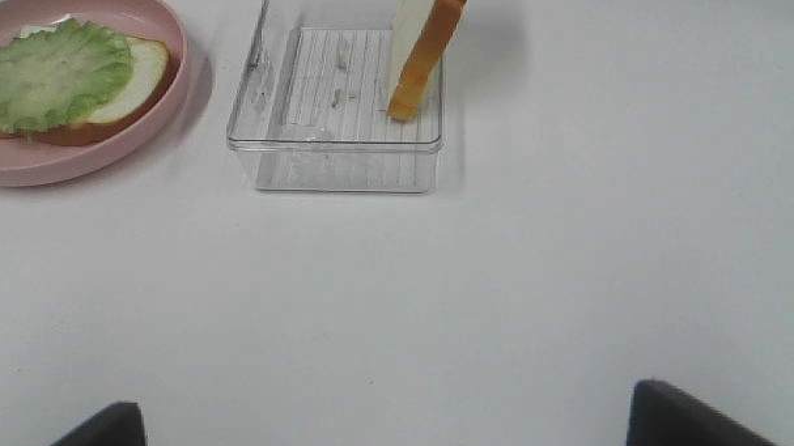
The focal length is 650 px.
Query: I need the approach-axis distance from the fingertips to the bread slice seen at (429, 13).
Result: About 31.1 cm.
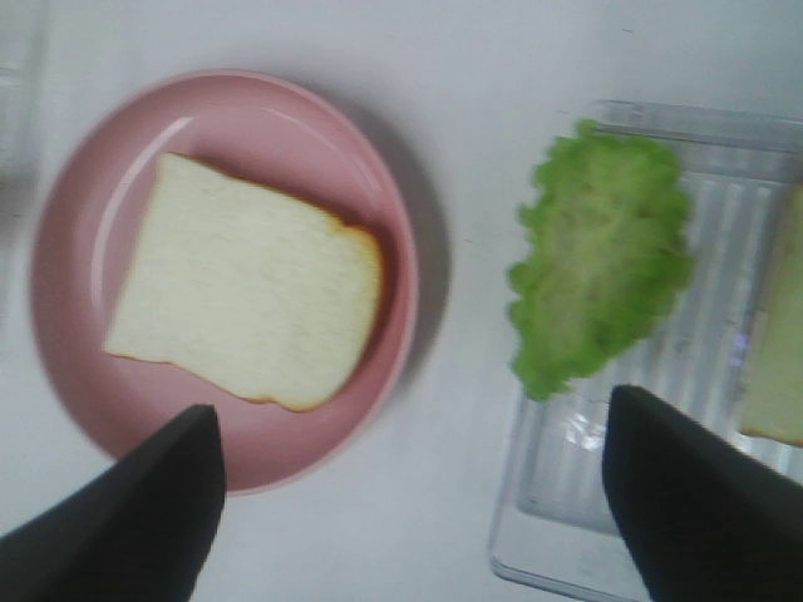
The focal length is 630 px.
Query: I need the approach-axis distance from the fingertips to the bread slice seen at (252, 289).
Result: About 18.1 cm.
